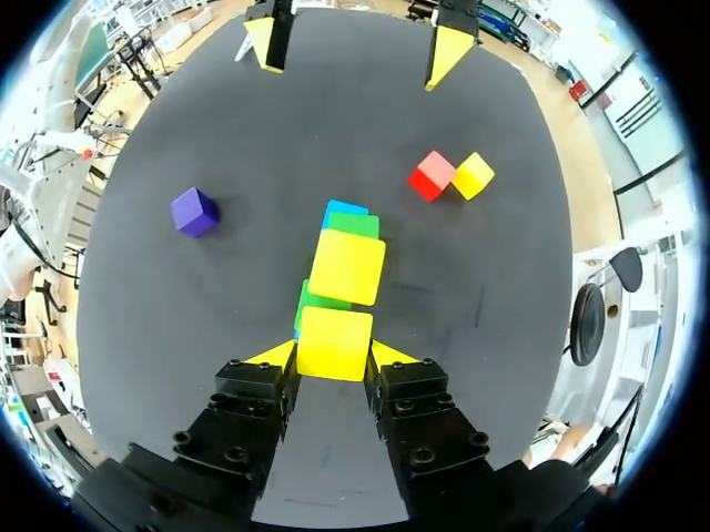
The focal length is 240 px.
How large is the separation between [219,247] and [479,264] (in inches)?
9.62

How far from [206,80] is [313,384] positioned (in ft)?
1.342

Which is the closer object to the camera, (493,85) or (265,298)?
(265,298)

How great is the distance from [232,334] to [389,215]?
17.3 cm

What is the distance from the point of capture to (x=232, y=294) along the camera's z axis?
0.608 feet

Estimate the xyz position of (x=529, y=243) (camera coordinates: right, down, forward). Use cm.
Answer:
(22.0, -1.6, 20.5)

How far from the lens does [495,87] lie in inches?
9.80

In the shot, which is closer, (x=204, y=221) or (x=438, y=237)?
(x=204, y=221)

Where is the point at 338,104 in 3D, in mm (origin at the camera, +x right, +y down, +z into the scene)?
(0, -170, 222)

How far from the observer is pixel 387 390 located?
6.8 centimetres

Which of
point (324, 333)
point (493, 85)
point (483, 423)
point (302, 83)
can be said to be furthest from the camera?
point (493, 85)

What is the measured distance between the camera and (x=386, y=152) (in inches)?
8.39

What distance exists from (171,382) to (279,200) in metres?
0.216

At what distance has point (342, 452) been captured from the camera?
0.164m

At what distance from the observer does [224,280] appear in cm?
18.7

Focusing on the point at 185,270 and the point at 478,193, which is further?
the point at 478,193

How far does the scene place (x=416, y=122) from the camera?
8.75 inches

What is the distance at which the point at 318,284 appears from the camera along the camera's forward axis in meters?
0.102

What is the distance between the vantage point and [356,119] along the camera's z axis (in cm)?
21.9

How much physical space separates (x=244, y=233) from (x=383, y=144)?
15.9 centimetres

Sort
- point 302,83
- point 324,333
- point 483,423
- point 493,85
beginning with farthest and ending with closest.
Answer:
point 493,85 → point 302,83 → point 483,423 → point 324,333

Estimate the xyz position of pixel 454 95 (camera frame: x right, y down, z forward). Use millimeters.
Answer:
(157, -221, 235)

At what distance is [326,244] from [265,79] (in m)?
0.272
